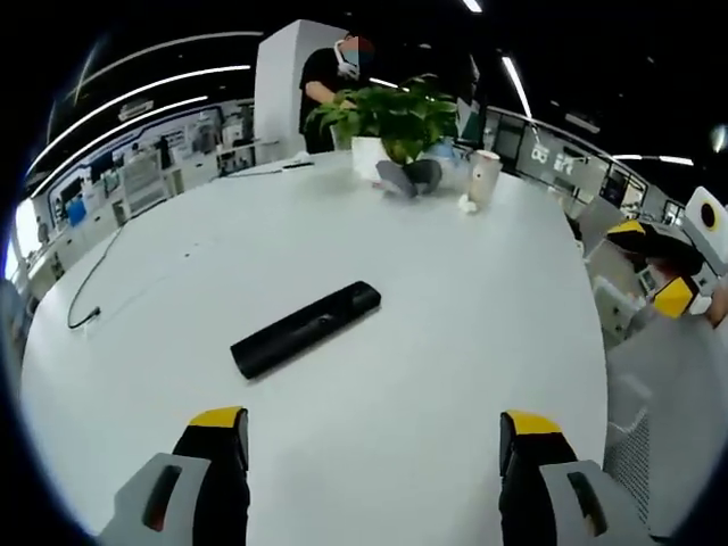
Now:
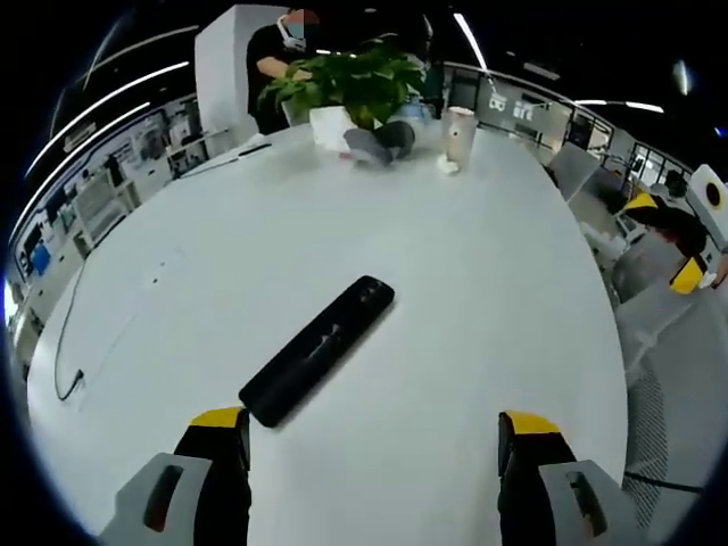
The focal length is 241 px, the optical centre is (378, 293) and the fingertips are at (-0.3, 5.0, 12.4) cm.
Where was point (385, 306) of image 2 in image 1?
[370, 308]
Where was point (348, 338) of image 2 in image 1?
[332, 325]
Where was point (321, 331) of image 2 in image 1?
[312, 315]
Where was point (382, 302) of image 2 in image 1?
[369, 304]
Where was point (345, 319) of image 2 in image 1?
[336, 311]
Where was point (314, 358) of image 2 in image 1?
[300, 334]
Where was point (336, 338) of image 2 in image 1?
[322, 323]
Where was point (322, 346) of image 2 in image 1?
[309, 327]
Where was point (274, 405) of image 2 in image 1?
[256, 366]
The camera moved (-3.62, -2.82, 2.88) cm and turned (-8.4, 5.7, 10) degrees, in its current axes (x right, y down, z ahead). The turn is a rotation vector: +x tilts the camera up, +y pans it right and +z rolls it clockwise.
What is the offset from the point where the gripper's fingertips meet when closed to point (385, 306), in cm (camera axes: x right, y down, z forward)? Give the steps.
In image 1: (370, 308)
Lens distortion: small
With the camera's turn undone = (370, 308) rotated by (8.4, -5.7, -10) degrees = (346, 276)
Disparity in x = 346 - 385 = -39 px
Pixels from centre = 346 - 378 = -32 px
Depth = (focal length · move right - pixels from centre · move ahead) / disparity = (241 · (-3.62) - (-32) · 2.88) / (-39) = (-872.42 - (-92.16)) / (-39) = -780.26 / (-39) = 20.0 cm
Right of the camera = (x - centre x) · depth / focal length = (385 - 378) · 20.0 / 241 = 0.6 cm
Down from the camera = (y - centre y) · depth / focal length = (306 - 293) · 20.0 / 241 = 1.1 cm
From the fingertips = (right, down, depth) - fingertips = (0.6, 1.1, 20.0) - (-0.3, 5.0, 12.4) = (0.9, -3.9, 7.6) cm
Is that point where the fingertips would close? no
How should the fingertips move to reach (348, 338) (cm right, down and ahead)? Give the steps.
In image 1: (332, 325)
Lens distortion: small
With the camera's turn undone = (332, 325) rotated by (8.4, -5.7, -10) degrees = (311, 300)
Disparity in y = 300 - 338 = -38 px
Pixels from centre = 300 - 293 = 7 px
Depth = (focal length · move down - pixels from centre · move ahead) / disparity = (241 · (-2.82) - 7 · 2.88) / (-38) = (-679.62 - 20.16) / (-38) = -699.78 / (-38) = 18.4 cm
Right of the camera = (x - centre x) · depth / focal length = (348 - 378) · 18.4 / 241 = -2.3 cm
Down from the camera = (y - centre y) · depth / focal length = (338 - 293) · 18.4 / 241 = 3.4 cm
From the fingertips = (right, down, depth) - fingertips = (-2.3, 3.4, 18.4) - (-0.3, 5.0, 12.4) = (-2.0, -1.6, 6.0) cm
Is that point where the fingertips would close? no
